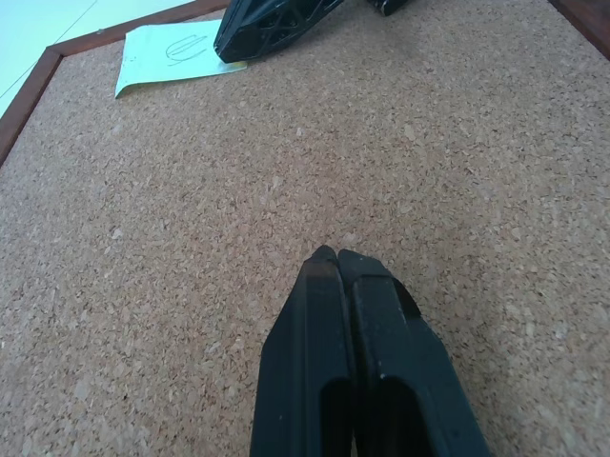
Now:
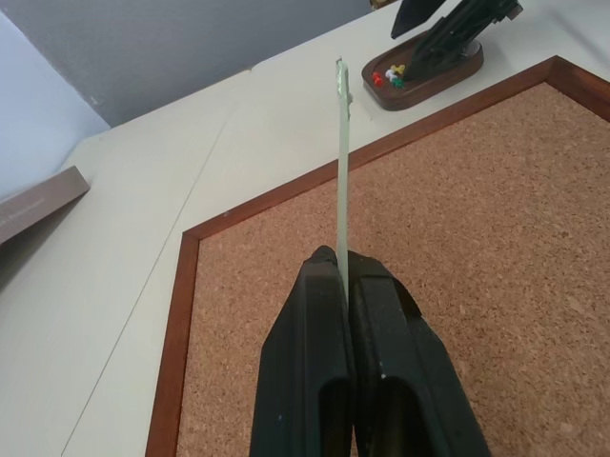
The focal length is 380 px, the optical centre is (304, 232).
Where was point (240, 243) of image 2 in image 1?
[104, 61]
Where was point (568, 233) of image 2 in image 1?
[433, 71]
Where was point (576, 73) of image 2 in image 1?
out of view
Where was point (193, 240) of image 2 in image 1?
[54, 54]
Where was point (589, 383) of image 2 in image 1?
[390, 201]
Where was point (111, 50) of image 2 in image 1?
out of view
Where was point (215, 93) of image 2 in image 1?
out of view
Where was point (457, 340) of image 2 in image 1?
[281, 158]
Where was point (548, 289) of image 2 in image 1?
[390, 119]
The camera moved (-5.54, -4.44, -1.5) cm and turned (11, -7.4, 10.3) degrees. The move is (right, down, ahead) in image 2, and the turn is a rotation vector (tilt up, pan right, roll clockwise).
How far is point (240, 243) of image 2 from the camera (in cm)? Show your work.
Match in image 1: (104, 61)
Lens distortion: small
With the camera's turn undone = (104, 61) rotated by (-11, 7.4, -10.3) degrees = (154, 179)
Shift in x = 154 - 240 = -86 px
Pixels from centre = 154 - 304 = -150 px
Depth = (focal length * move right - pixels from centre * move ahead) / shift = (380 * (-5.54) - (-150) * (-1.5)) / (-86) = (-2105.2 - 225) / (-86) = -2330.2 / (-86) = 27.1 cm
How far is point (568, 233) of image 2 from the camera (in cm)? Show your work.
Match in image 1: (433, 71)
Lens distortion: small
With the camera's turn undone = (433, 71) rotated by (-11, 7.4, -10.3) degrees = (455, 122)
Shift in x = 455 - 568 = -113 px
Pixels from centre = 455 - 304 = 151 px
Depth = (focal length * move right - pixels from centre * move ahead) / shift = (380 * (-5.54) - 151 * (-1.5)) / (-113) = (-2105.2 - (-226.5)) / (-113) = -1878.7 / (-113) = 16.6 cm
